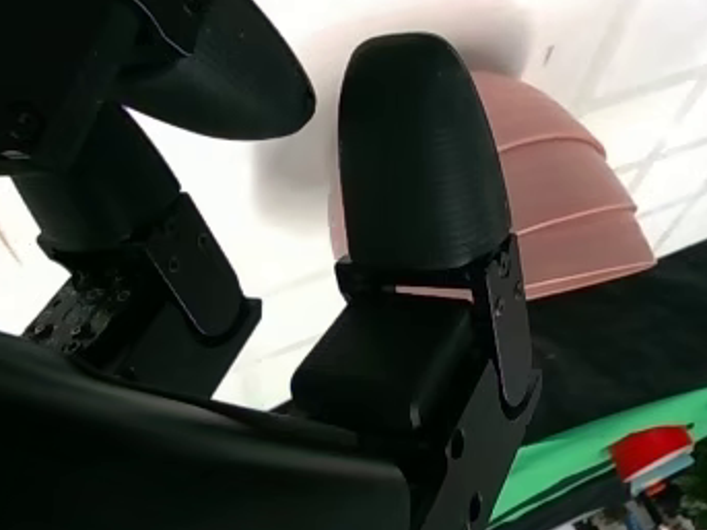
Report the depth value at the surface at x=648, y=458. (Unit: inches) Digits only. 36.1
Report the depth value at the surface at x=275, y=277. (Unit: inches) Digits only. 17.4
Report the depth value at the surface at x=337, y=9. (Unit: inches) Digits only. 11.2
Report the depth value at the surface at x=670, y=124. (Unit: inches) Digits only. 18.9
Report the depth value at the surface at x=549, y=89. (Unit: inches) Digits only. 15.3
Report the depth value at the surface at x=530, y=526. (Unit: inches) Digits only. 52.9
